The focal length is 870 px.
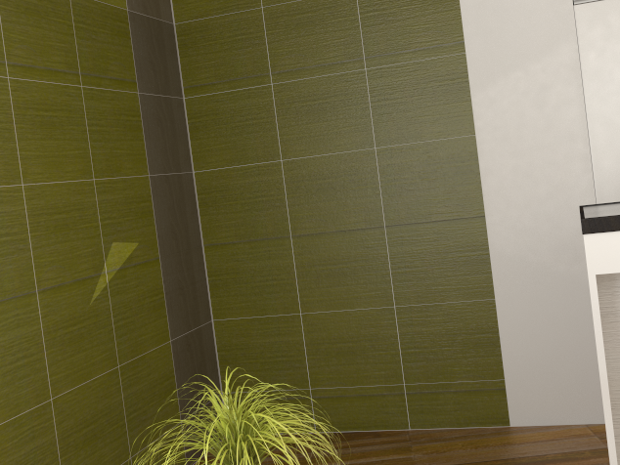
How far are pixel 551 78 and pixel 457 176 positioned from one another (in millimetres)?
662

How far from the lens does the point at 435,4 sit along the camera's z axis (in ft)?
14.3

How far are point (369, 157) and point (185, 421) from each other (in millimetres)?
2469

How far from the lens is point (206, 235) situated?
4.84 meters

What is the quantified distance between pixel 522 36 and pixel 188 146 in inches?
73.7

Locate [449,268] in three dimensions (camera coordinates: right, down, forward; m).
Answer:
(0.72, 0.18, 4.47)

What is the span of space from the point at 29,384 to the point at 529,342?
2430 millimetres

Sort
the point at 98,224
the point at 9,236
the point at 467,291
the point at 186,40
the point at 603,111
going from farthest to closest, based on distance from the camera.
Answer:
the point at 186,40, the point at 467,291, the point at 603,111, the point at 98,224, the point at 9,236

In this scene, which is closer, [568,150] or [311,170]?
[568,150]

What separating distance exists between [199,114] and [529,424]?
7.86ft

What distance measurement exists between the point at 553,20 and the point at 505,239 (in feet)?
3.63

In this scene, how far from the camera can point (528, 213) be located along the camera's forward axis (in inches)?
170

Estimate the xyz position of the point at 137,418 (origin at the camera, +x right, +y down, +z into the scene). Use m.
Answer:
(-0.79, 0.85, 3.99)

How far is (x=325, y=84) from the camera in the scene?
456cm

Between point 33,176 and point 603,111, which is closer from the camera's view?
point 33,176

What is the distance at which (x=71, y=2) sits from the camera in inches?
149

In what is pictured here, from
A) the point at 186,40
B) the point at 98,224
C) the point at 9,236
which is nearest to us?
the point at 9,236

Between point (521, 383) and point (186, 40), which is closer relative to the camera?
point (521, 383)

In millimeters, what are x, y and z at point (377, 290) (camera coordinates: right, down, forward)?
(358, 306, 4589)

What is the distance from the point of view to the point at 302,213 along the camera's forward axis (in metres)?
4.67

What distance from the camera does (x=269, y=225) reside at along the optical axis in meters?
4.73

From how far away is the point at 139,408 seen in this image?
4.02 metres

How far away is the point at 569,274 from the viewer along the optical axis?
4.30 metres
